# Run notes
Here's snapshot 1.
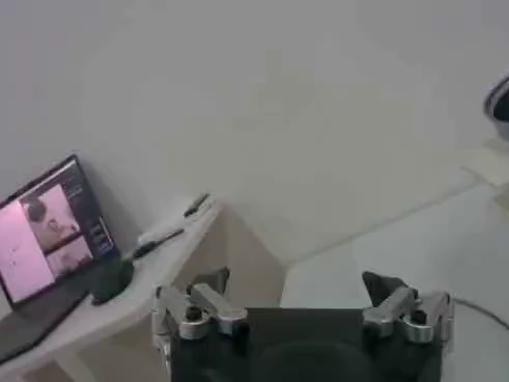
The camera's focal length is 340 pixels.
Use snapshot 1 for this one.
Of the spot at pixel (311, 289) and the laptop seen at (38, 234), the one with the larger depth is the laptop seen at (38, 234).
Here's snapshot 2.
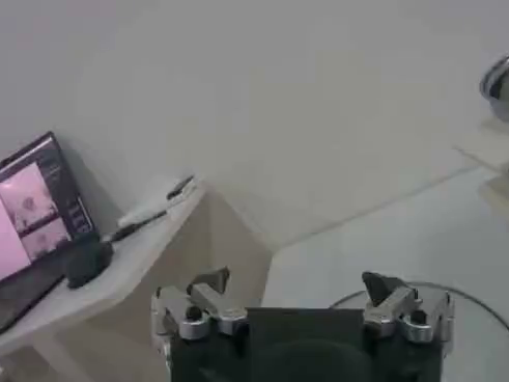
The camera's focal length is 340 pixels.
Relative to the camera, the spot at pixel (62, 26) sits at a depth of 656 mm.
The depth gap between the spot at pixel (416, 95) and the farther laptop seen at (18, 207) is 193 mm.
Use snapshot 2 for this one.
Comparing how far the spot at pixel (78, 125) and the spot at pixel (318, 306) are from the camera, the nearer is the spot at pixel (318, 306).
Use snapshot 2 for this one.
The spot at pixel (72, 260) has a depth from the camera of 532 mm.
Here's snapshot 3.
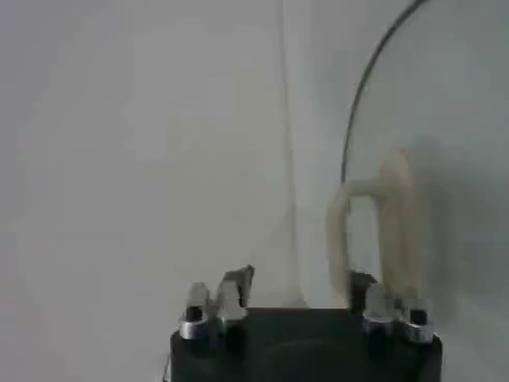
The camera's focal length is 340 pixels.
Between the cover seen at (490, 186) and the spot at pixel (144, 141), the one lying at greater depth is the spot at pixel (144, 141).
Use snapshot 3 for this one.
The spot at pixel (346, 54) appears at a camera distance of 304 mm.
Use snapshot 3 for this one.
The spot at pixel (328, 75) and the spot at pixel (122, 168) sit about 336 mm from each other.
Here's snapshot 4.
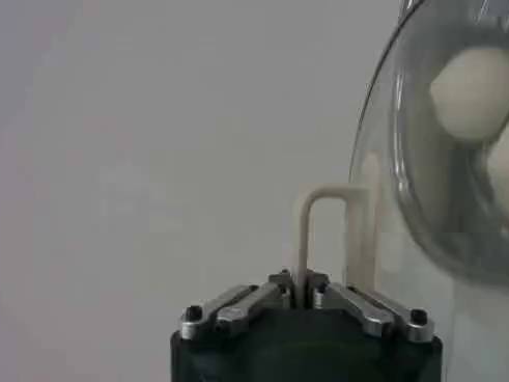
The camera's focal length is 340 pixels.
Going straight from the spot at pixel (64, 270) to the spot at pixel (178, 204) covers 212 mm.
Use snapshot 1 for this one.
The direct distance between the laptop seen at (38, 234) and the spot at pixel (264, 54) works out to 645 mm.
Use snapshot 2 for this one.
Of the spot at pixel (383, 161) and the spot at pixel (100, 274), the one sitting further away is the spot at pixel (383, 161).
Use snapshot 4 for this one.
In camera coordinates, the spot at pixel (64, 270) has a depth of 570 mm.
